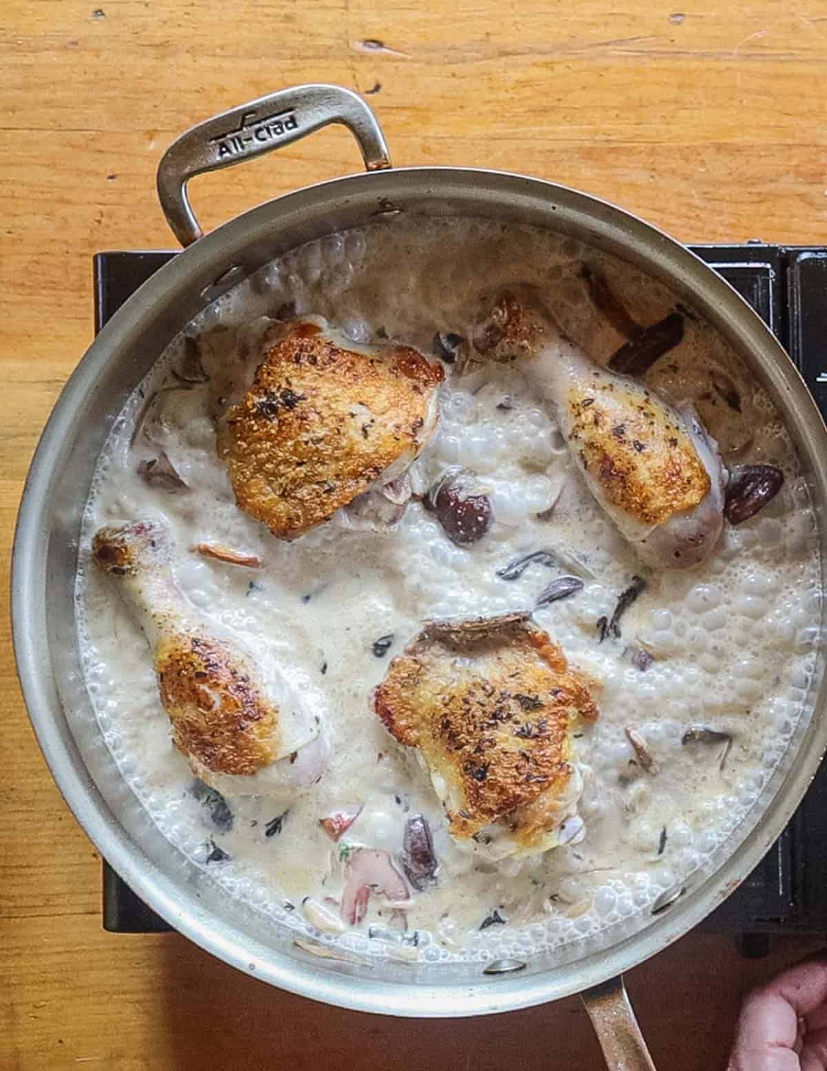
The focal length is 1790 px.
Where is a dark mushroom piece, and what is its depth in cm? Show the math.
Pixel: (648, 346)
Opposite edges: (612, 371), (683, 321)
Size in pixels = √((683 - 612)² + (371 - 321)²) = 87 px
Physical size ≈ 3.5 cm
Distance from the camera = focal length · physical size / size in pixels = 1790 · 3.5 / 87 = 72.0 cm
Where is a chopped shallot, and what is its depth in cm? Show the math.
Pixel: (369, 881)
Opposite edges: (344, 918), (389, 856)
Size in pixels = √((389 - 344)² + (918 - 856)²) = 77 px
Physical size ≈ 3.1 cm
Distance from the camera = focal length · physical size / size in pixels = 1790 · 3.1 / 77 = 72.1 cm
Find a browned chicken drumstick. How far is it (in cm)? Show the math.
Pixel: (210, 677)
Opposite edges: (107, 527), (289, 795)
Size in pixels = √((289 - 107)² + (795 - 527)²) = 324 px
Physical size ≈ 12.8 cm
Distance from the camera = focal length · physical size / size in pixels = 1790 · 12.8 / 324 = 70.7 cm
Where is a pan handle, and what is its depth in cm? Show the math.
Pixel: (258, 141)
Opposite edges: (157, 181), (363, 102)
Size in pixels = √((363 - 157)² + (181 - 102)²) = 221 px
Physical size ≈ 8.3 cm
Distance from the camera = focal length · physical size / size in pixels = 1790 · 8.3 / 221 = 67.2 cm
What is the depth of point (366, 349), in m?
0.727
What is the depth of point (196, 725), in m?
0.703
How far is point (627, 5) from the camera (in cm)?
79.7
